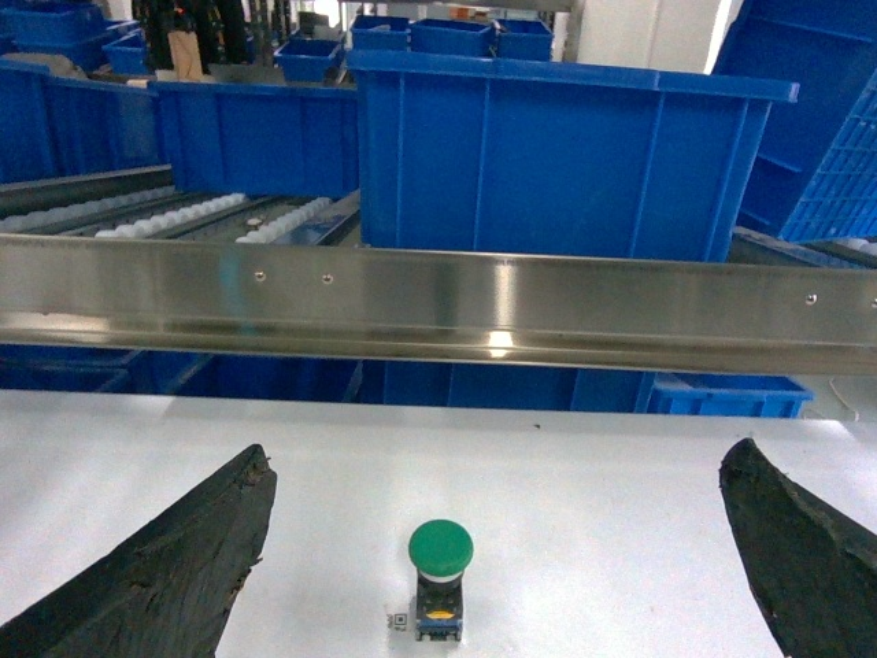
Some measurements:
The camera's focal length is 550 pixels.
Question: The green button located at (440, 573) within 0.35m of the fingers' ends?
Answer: Yep

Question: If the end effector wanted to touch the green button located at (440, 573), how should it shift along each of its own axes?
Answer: Left: 0.015m / down: 0.202m / forward: 0.127m

